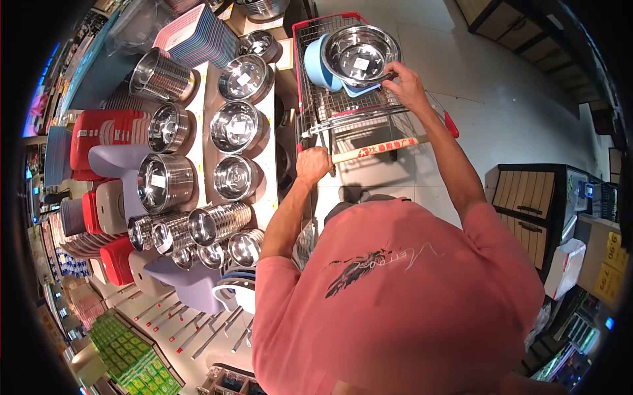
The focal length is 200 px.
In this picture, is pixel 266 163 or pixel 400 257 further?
pixel 266 163

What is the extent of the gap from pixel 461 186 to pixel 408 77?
25.2 centimetres

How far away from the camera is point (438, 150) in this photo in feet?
1.219

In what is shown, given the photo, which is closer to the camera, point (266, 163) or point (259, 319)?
point (259, 319)

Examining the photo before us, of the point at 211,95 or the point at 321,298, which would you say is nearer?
the point at 321,298

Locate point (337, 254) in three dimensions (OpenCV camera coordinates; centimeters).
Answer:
(2.1, 9.6, 36.0)

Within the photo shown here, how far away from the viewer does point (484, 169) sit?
134.6 centimetres

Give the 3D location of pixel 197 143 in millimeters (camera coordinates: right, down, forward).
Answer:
(-450, -206, 583)

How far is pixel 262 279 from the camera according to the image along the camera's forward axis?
1.142ft

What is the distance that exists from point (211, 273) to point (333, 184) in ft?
3.343

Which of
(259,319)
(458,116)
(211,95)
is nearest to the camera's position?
(259,319)

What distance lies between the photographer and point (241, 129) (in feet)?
2.231

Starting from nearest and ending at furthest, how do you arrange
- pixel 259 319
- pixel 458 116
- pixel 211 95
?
pixel 259 319
pixel 211 95
pixel 458 116

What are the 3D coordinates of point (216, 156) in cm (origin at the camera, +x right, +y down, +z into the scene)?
(-40.9, -16.8, 66.0)

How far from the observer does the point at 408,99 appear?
1.200ft

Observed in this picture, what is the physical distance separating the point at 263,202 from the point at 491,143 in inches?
75.49

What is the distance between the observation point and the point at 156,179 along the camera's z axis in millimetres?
480

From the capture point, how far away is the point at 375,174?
4.743 ft

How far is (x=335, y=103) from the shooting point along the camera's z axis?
106.6cm

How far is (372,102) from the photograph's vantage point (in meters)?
1.021

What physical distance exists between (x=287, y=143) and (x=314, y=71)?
1.235 ft

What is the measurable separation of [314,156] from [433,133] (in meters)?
0.307

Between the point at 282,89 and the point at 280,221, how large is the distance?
74.2 centimetres
